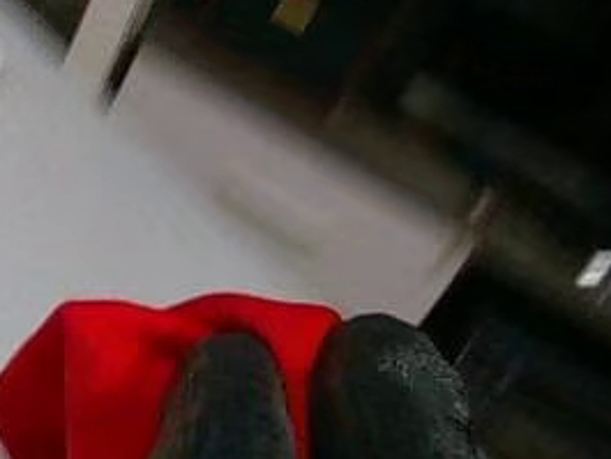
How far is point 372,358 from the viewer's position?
8.5 centimetres

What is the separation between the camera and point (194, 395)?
0.248ft

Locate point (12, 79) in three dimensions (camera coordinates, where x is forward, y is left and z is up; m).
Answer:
(0.695, 0.227, 0.116)

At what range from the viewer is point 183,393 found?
0.078 meters

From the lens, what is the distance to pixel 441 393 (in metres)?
0.081

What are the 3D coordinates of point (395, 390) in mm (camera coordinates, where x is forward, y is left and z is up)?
(79, -7, -14)

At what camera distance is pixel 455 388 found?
85mm

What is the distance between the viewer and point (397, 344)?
0.289ft

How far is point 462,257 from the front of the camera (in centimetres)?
123.6

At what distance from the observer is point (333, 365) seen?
0.285 ft

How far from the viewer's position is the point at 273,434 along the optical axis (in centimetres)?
7.2

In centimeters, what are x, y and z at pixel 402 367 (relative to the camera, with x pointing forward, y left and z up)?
(8.3, -0.8, -1.2)
